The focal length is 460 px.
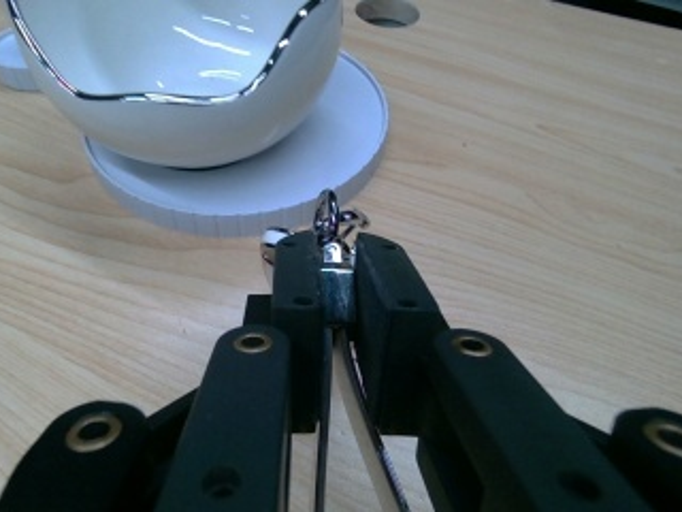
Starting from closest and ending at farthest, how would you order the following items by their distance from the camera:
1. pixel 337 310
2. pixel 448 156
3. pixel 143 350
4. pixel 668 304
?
pixel 337 310 → pixel 143 350 → pixel 668 304 → pixel 448 156

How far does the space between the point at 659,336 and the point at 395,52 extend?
0.232 meters

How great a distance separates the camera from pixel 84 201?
8.66 inches

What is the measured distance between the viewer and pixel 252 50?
0.762ft

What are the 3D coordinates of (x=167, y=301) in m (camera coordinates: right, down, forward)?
(-0.074, 0.020, 0.192)

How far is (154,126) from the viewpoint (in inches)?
6.62

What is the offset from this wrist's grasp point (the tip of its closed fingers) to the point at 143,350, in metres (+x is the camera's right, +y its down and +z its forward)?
(-0.077, 0.031, 0.065)

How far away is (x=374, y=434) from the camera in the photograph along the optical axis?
0.086 metres

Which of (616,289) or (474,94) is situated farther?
(474,94)

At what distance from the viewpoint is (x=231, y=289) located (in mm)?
198

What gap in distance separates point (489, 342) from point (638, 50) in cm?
37.0

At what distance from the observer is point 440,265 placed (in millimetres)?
217

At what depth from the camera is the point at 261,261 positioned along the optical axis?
0.684 ft

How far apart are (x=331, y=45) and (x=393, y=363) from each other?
0.491ft

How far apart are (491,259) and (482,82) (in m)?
0.147

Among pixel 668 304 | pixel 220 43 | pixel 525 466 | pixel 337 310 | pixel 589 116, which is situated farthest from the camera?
pixel 589 116

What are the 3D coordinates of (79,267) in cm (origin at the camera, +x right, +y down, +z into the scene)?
(-11.7, 0.5, 19.7)

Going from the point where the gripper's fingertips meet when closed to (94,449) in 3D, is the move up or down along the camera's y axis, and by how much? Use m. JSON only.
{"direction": "down", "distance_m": 0.017}

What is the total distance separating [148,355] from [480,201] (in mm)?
175

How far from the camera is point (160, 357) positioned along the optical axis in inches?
6.97

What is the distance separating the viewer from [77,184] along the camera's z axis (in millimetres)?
226

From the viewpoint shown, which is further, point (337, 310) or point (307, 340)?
point (337, 310)

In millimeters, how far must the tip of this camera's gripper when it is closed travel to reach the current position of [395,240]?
115

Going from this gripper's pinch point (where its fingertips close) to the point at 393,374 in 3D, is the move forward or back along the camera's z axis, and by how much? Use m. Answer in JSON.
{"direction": "back", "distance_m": 0.032}

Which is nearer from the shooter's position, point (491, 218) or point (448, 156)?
point (491, 218)

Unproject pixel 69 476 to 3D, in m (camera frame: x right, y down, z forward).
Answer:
(-0.030, 0.024, 0.048)
